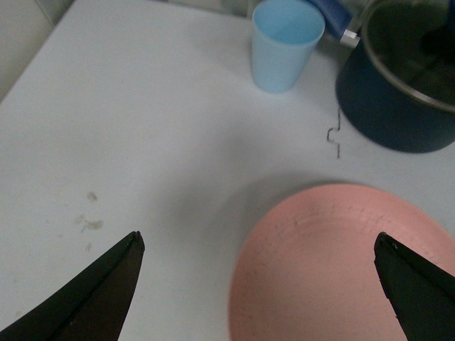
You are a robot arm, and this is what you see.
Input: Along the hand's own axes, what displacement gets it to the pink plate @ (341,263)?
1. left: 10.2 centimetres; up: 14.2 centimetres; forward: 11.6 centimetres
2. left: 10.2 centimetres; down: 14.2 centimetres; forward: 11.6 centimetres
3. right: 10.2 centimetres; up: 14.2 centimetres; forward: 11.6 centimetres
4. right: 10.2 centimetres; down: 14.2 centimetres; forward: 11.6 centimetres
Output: 4.
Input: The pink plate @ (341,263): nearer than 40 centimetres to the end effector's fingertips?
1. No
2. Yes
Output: 2.
